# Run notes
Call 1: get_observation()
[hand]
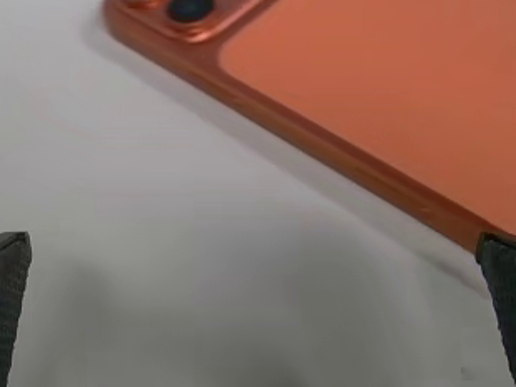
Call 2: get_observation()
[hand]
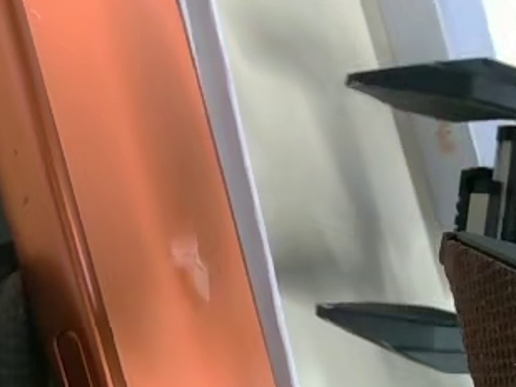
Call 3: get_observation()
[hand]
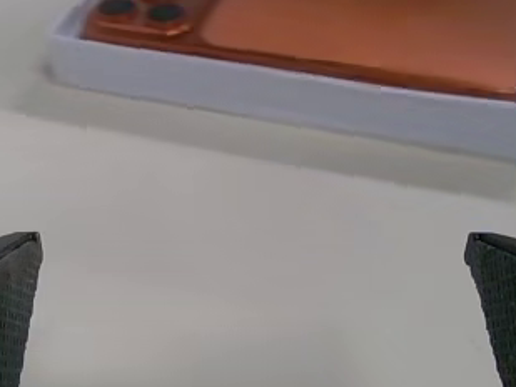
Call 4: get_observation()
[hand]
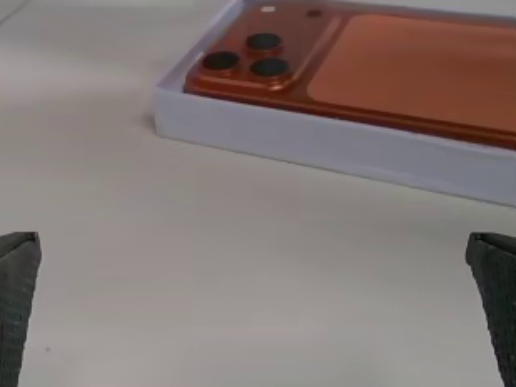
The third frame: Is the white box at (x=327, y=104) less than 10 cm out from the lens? no
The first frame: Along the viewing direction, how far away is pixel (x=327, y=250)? approx. 14 cm
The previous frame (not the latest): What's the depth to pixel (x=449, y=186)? approx. 20 cm
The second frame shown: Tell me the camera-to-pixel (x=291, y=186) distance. approx. 23 cm
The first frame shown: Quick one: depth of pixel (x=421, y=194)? approx. 14 cm
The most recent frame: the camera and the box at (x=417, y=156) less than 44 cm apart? yes
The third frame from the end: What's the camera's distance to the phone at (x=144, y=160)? approx. 11 cm
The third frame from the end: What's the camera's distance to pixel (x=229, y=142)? approx. 19 cm
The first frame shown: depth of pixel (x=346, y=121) approx. 16 cm
